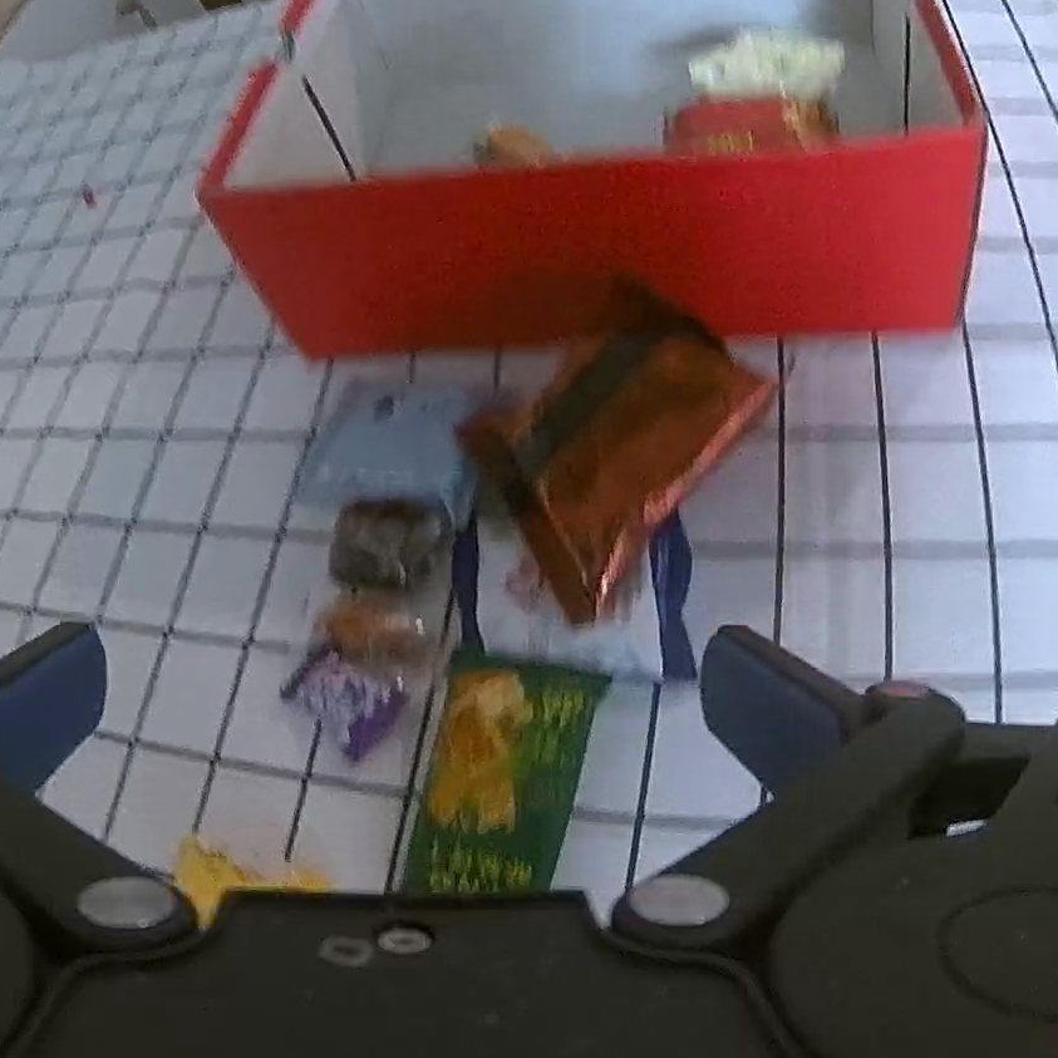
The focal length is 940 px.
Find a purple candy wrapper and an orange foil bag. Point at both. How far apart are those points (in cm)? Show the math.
Purple candy wrapper: at (353, 702), depth ≈ 30.7 cm
Orange foil bag: at (646, 402), depth ≈ 28.2 cm
Difference across the image ≈ 13.7 cm
Depth difference = 30.7 − 28.2 = 2.5 cm
Total distance = √(difference across the image² + depth difference²) = √(13.7² + 2.5²) = 13.9 cm
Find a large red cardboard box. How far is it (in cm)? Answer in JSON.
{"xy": [555, 10], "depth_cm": 45.9}
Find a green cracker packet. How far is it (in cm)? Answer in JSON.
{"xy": [500, 792], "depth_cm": 26.5}
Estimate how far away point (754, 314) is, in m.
0.33
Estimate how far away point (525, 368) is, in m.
0.38
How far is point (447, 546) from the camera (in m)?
0.34
